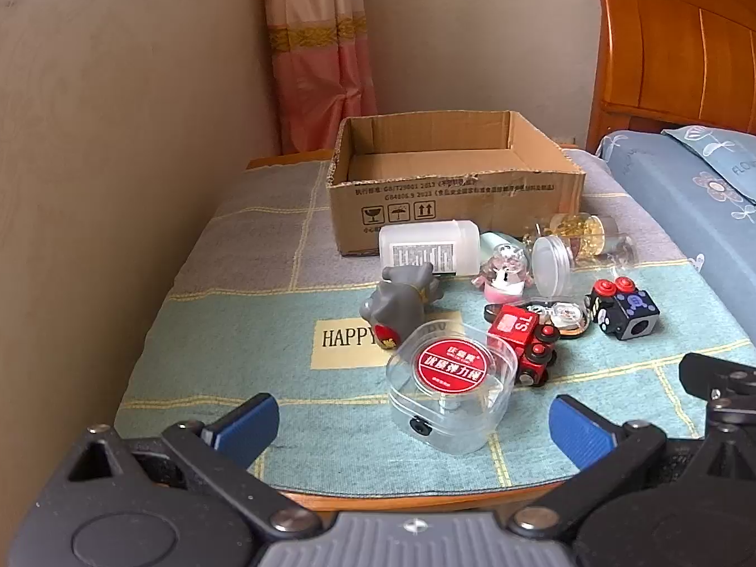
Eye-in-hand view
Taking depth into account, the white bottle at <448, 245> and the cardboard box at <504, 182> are 3.6 inches apart.
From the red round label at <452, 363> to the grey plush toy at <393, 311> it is 2.3 inches.
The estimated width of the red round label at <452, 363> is 1.8 inches.
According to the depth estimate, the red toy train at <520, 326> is 11.4 inches from the camera.
